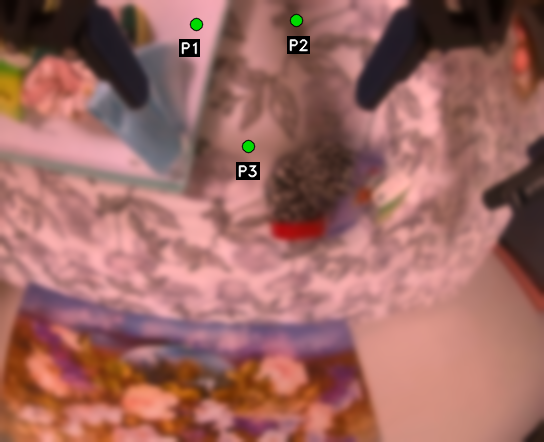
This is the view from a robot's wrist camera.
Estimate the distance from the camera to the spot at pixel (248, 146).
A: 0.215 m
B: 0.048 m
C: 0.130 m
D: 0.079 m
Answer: A
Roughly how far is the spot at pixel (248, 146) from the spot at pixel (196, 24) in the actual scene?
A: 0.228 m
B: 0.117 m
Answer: B
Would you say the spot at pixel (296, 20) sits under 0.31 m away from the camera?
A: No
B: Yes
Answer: B
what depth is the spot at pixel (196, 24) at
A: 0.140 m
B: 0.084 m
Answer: A
